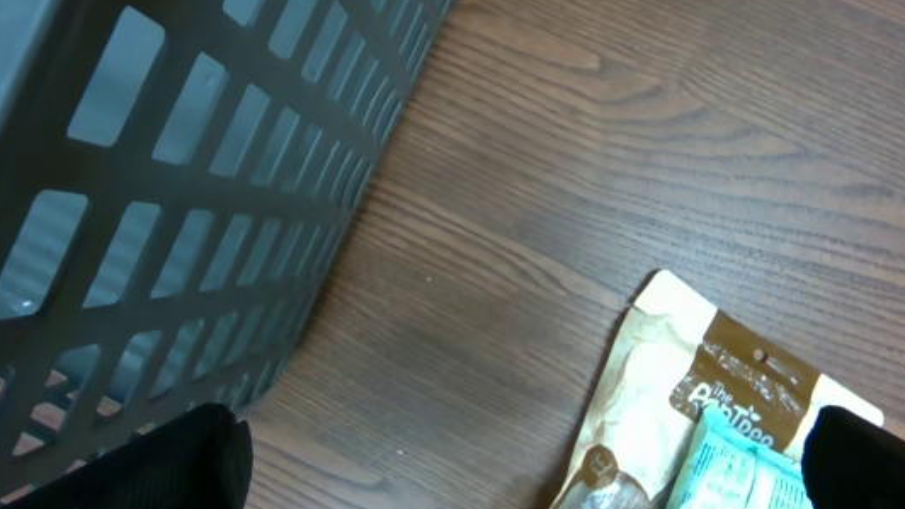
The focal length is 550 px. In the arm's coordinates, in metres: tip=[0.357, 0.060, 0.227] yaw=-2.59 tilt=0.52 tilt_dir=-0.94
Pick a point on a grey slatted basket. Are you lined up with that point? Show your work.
Grey slatted basket: at (235, 181)
Going straight down, the gripper lands at: (523, 324)
Error right in the image ≈ -0.087 m
Error up in the image ≈ 0.057 m
Image right, in the arm's axes = (cos(yaw), sin(yaw)) = (cos(-2.59), sin(-2.59)) = (-0.852, -0.524)
Image up, in the arm's axes = (-sin(yaw), cos(yaw)) = (0.524, -0.852)
Move = error right × image right + error up × image up = -0.087 × (-0.852, -0.524) + 0.057 × (0.524, -0.852) = (0.104, -0.003) m
Goal = tip + move = (0.357, 0.060) + (0.104, -0.003) = (0.461, 0.057) m
Length of the move = √(0.104² + (-0.003)²) = 0.104 m
Lined up (within 0.02 m)? 0.104 ≥ 0.02, so no
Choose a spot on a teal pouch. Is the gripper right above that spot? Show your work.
Teal pouch: at (737, 504)
Going straight down, the gripper lands at: (523, 324)
Error right in the image ≈ 0.110 m
Error up in the image ≈ -0.085 m
Image right, in the arm's axes = (cos(yaw), sin(yaw)) = (cos(-2.59), sin(-2.59)) = (-0.852, -0.524)
Image up, in the arm's axes = (-sin(yaw), cos(yaw)) = (0.524, -0.852)
Move = error right × image right + error up × image up = 0.110 × (-0.852, -0.524) + (-0.085) × (0.524, -0.852) = (-0.138, 0.015) m
Goal = tip + move = (0.357, 0.060) + (-0.138, 0.015) = (0.219, 0.075) m
Length of the move = √((-0.138)² + 0.015²) = 0.139 m
Lined up (within 0.02 m)? 0.139 ≥ 0.02, so no
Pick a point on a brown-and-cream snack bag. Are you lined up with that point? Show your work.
Brown-and-cream snack bag: at (693, 361)
Going straight down, the gripper lands at: (523, 324)
Error right in the image ≈ 0.096 m
Error up in the image ≈ -0.018 m
Image right, in the arm's axes = (cos(yaw), sin(yaw)) = (cos(-2.59), sin(-2.59)) = (-0.852, -0.524)
Image up, in the arm's axes = (-sin(yaw), cos(yaw)) = (0.524, -0.852)
Move = error right × image right + error up × image up = 0.096 × (-0.852, -0.524) + (-0.018) × (0.524, -0.852) = (-0.091, -0.035) m
Goal = tip + move = (0.357, 0.060) + (-0.091, -0.035) = (0.266, 0.025) m
Length of the move = √((-0.091)² + (-0.035)²) = 0.097 m
Lined up (within 0.02 m)? 0.097 ≥ 0.02, so no
